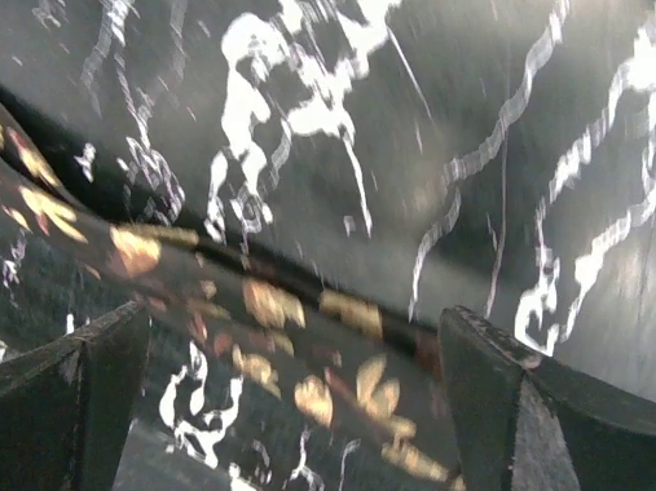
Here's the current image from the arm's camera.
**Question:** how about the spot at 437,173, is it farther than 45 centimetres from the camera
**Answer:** Nope

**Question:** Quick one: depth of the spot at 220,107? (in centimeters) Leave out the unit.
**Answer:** 22.5

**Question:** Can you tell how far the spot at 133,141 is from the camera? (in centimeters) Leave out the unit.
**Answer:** 24.3

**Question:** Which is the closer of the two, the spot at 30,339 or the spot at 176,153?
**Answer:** spot at 176,153

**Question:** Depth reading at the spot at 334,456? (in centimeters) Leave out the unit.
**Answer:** 26.2

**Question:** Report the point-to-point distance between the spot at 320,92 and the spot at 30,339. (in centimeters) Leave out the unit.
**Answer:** 21.9

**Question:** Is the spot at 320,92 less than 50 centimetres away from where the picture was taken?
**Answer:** Yep

